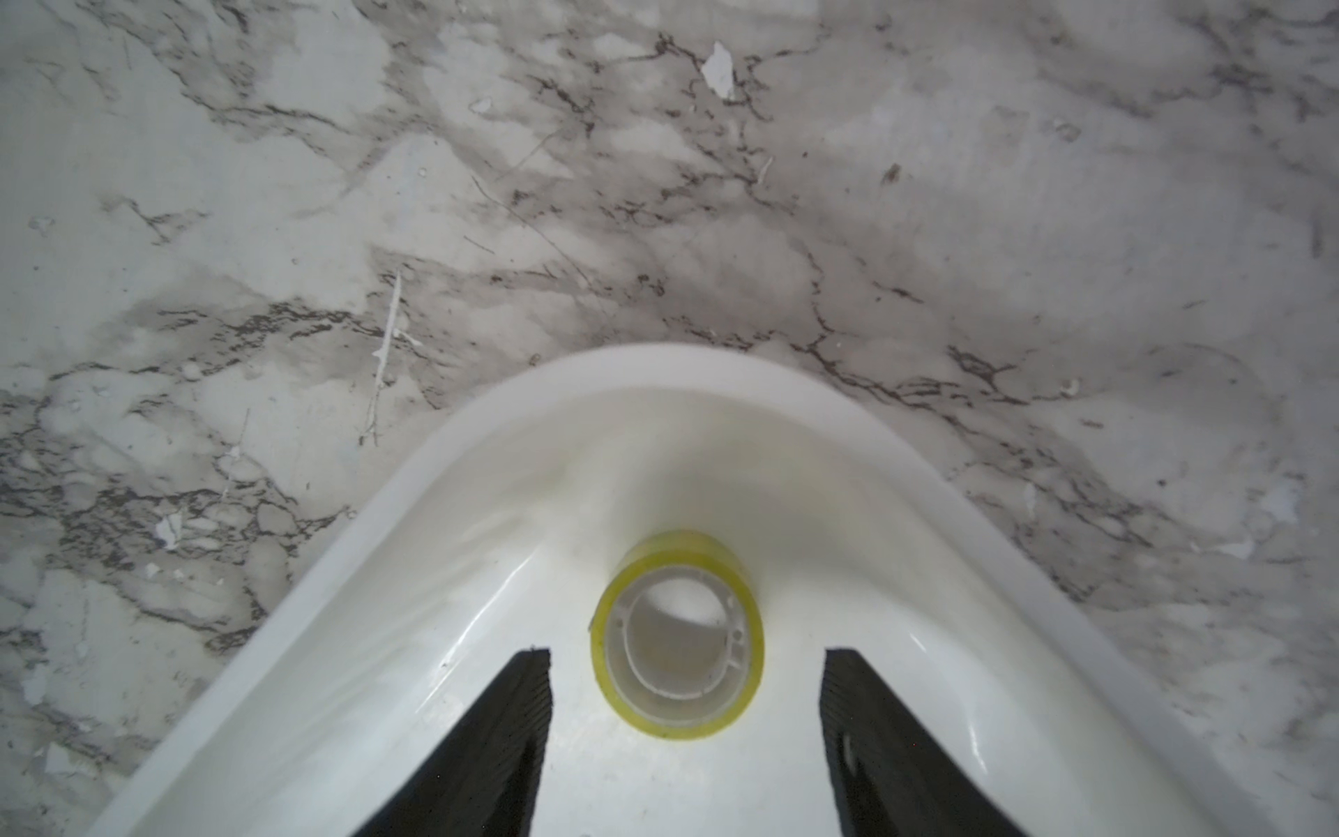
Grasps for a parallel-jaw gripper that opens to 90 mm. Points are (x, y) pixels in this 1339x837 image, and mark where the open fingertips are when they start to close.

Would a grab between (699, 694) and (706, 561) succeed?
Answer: No

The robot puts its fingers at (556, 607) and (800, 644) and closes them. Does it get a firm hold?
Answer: Yes

